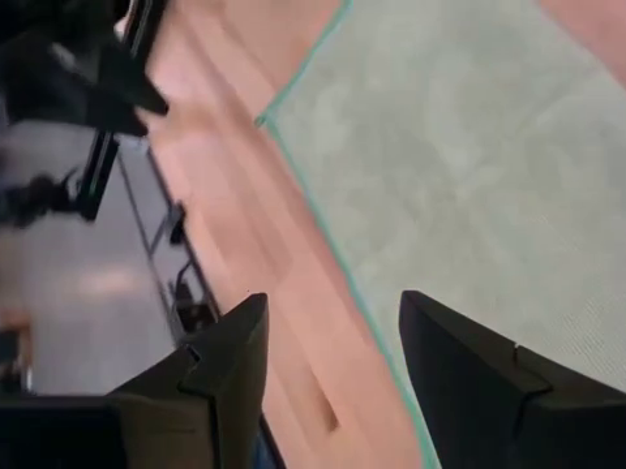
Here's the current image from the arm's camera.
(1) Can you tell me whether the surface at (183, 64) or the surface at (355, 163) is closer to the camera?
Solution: The closer one is the surface at (355, 163).
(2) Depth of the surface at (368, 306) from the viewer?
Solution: 32.2 cm, roughly.
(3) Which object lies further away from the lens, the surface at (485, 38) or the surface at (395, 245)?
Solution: I think the surface at (395, 245).
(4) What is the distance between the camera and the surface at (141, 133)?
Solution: Approximately 25.8 cm.
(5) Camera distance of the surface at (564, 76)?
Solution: About 22.9 cm.
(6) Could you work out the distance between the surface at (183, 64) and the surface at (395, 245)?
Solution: Around 40.9 cm, point to point.
